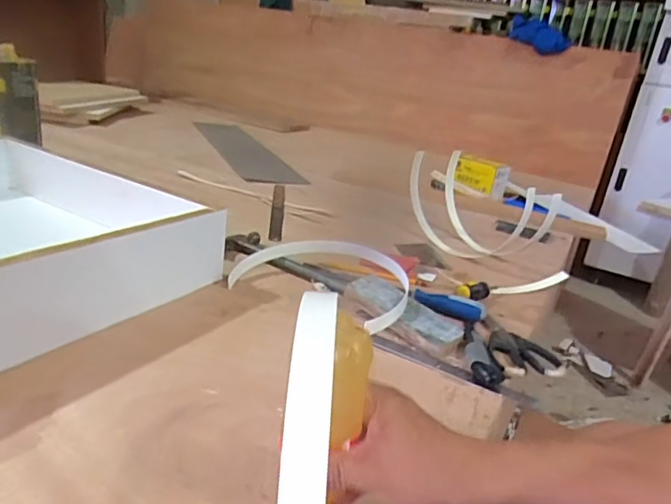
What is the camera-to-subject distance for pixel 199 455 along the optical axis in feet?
1.583

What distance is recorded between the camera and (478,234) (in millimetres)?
1231

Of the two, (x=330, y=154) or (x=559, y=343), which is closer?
(x=559, y=343)

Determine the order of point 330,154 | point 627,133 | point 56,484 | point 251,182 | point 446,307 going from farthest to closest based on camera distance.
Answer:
1. point 330,154
2. point 627,133
3. point 251,182
4. point 446,307
5. point 56,484

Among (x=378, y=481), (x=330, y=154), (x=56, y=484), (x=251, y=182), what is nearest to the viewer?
(x=378, y=481)

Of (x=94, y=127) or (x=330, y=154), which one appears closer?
(x=94, y=127)

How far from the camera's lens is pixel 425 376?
65.5 cm

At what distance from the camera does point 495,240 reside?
1.189m

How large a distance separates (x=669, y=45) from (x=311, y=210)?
1.303 m

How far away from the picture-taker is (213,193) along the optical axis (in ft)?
4.132

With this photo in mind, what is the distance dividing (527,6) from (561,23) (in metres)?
0.193

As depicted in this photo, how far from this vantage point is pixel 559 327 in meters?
1.654

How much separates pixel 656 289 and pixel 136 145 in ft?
5.695

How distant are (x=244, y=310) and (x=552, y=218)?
0.879 meters

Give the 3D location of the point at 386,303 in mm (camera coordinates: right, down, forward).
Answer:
(72, 74, 760)

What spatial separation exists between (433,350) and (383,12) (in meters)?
1.850

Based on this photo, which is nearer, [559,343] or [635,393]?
[635,393]

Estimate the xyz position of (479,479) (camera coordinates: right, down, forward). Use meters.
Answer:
(0.096, 0.152, 0.353)

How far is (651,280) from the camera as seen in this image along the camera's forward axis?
187.0cm

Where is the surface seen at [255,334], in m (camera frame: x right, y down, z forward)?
(-0.102, 0.105, 0.680)

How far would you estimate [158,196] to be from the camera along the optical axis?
0.820 meters

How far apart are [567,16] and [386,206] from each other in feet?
4.689

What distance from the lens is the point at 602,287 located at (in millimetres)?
1943
